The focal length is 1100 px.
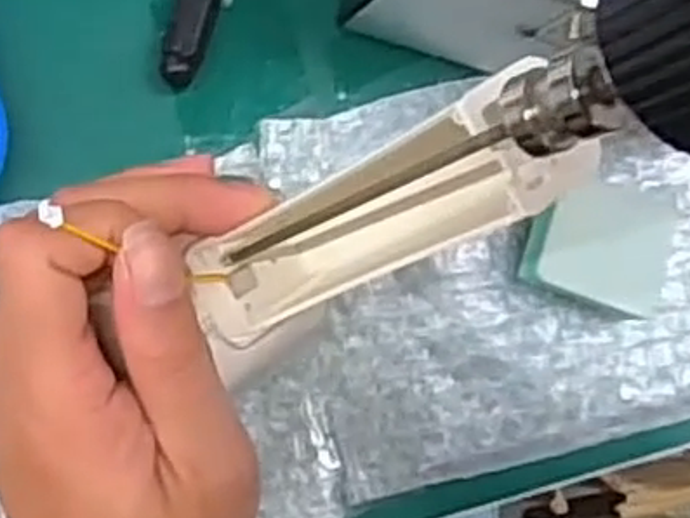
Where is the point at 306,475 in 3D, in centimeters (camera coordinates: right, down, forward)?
(-1.3, 6.8, 35.3)

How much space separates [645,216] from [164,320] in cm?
18.8

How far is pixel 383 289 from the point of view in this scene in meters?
0.365

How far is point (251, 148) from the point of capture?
356mm

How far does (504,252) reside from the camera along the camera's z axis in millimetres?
375

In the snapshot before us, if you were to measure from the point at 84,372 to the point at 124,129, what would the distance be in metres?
0.118

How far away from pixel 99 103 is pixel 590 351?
0.586 ft

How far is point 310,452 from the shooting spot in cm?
35.5

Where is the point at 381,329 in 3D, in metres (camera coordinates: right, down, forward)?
(0.010, 0.022, 0.363)

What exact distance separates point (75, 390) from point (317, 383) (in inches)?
4.69

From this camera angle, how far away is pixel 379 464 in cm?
36.0

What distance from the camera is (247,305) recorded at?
28.7cm

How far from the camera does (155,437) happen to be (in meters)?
0.265

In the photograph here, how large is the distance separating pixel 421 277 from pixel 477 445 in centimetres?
5.6

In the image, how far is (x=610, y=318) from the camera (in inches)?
14.92

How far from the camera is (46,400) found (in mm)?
249

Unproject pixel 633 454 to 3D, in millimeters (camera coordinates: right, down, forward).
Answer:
(89, 62, 379)
